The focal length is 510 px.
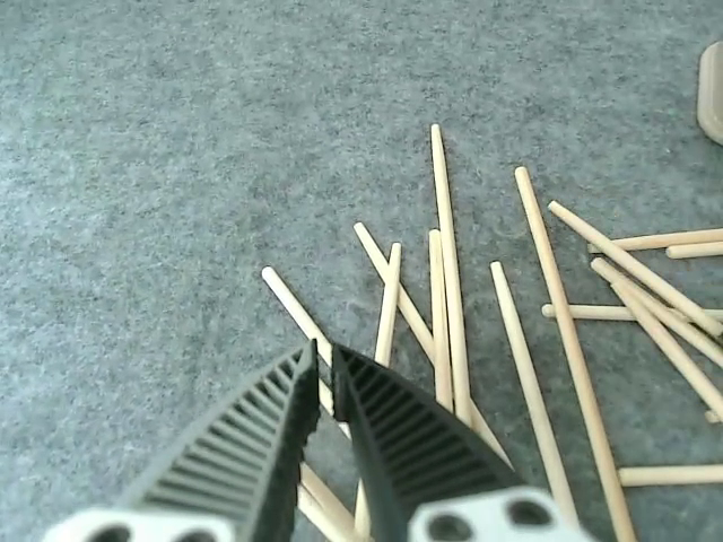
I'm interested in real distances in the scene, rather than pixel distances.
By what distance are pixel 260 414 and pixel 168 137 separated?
0.21 metres

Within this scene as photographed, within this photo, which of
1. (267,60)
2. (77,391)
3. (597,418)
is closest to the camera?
(597,418)

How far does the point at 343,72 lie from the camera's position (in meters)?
0.28

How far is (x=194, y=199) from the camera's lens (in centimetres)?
24.6

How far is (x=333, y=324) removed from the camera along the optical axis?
211 mm

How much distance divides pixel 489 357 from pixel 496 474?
0.393 feet

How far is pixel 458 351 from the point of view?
19.8 cm

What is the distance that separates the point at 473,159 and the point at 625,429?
0.13 metres

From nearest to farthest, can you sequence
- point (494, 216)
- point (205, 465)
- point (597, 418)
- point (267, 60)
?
point (205, 465) < point (597, 418) < point (494, 216) < point (267, 60)

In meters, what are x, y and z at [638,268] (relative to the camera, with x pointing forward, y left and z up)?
(0.209, -0.114, 0.001)

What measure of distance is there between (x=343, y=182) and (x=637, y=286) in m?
0.14

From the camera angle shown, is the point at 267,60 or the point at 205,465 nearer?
the point at 205,465

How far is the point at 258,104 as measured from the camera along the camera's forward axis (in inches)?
10.74

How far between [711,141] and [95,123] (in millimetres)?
311

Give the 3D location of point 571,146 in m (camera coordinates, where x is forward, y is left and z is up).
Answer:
(0.246, -0.102, 0.061)

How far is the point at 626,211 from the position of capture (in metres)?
0.23

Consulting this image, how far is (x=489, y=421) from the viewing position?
0.622 feet

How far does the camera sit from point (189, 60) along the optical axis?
29.4cm

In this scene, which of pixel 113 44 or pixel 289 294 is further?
pixel 113 44

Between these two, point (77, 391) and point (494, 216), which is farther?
point (494, 216)

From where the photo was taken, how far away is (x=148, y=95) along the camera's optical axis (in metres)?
0.28

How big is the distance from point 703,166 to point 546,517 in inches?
8.82

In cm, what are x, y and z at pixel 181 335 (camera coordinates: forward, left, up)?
(21.4, 7.4, -2.7)
